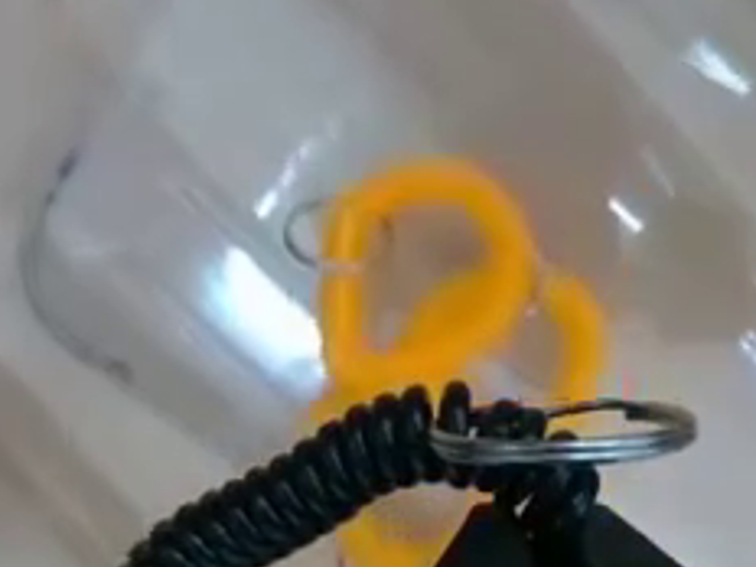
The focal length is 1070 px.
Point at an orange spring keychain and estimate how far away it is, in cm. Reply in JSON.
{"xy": [470, 317], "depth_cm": 25.8}
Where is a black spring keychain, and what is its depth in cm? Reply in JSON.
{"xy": [405, 441], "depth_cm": 11.9}
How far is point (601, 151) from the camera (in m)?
0.25
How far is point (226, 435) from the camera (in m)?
0.27
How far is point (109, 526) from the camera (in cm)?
27.4
